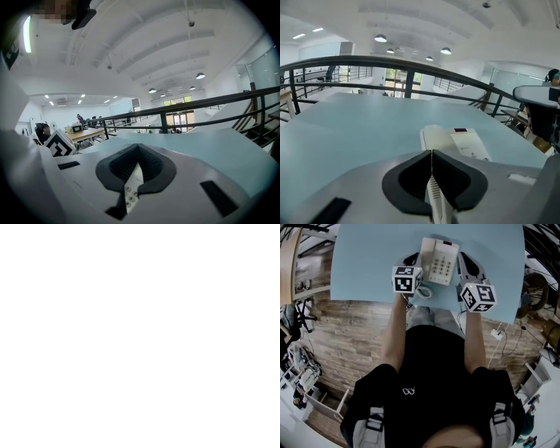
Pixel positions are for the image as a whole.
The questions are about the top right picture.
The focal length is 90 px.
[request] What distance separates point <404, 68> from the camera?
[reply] 0.62m.
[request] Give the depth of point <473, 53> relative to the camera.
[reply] 3.22m.
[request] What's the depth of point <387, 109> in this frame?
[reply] 0.42m.
